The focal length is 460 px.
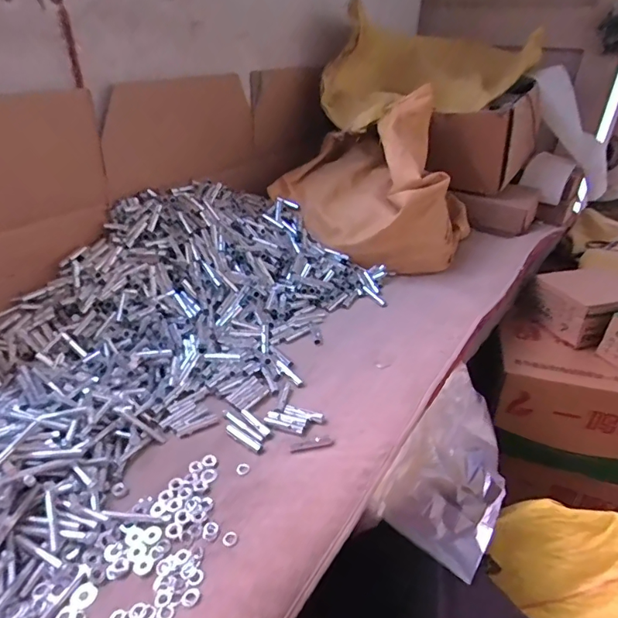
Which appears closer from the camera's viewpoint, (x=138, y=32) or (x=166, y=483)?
(x=166, y=483)

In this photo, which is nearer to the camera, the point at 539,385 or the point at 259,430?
the point at 259,430

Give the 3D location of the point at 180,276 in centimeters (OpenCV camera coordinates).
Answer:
(-17.6, -4.4, 62.8)

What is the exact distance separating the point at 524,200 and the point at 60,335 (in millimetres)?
797

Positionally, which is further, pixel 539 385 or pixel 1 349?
pixel 539 385

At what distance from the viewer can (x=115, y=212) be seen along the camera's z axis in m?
0.66

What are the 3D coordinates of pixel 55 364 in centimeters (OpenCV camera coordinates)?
(-29.8, 6.5, 53.8)

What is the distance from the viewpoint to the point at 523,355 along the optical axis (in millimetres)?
720

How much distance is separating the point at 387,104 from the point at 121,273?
52.0 centimetres

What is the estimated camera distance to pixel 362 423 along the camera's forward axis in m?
0.49

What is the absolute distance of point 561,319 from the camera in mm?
760

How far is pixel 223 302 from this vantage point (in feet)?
2.06

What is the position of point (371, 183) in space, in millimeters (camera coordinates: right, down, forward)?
(103, -209, 759)

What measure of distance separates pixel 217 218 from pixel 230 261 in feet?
0.25

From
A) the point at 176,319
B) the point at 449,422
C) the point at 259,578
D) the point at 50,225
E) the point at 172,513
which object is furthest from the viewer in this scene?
the point at 50,225

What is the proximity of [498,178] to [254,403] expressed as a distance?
2.407 feet

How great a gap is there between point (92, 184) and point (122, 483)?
1.363 feet

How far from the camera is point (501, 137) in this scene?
2.763ft

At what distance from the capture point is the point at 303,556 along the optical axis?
37.6cm

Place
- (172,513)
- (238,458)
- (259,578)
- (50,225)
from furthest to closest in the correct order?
(50,225), (238,458), (172,513), (259,578)

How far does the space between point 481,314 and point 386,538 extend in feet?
1.12

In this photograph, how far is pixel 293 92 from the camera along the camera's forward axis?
0.84m

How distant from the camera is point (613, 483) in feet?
2.33
